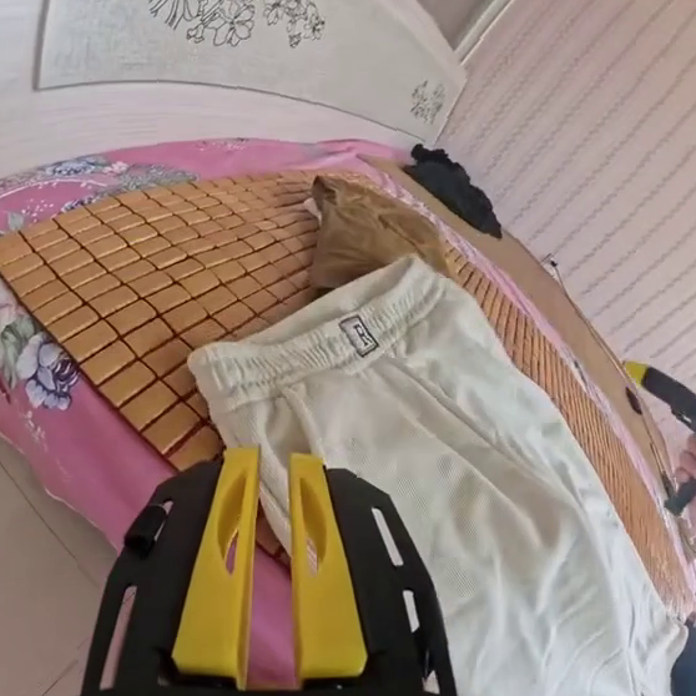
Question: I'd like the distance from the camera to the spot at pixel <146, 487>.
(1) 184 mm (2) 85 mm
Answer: 1

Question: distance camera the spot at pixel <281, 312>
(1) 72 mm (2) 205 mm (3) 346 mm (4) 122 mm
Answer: 3

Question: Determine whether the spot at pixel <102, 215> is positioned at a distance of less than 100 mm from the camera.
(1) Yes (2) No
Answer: 2

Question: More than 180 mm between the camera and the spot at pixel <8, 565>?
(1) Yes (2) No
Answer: 1

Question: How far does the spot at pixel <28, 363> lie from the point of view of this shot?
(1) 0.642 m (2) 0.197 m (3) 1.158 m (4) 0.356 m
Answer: 2

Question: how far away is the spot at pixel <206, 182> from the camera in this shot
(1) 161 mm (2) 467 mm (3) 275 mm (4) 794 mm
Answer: 2

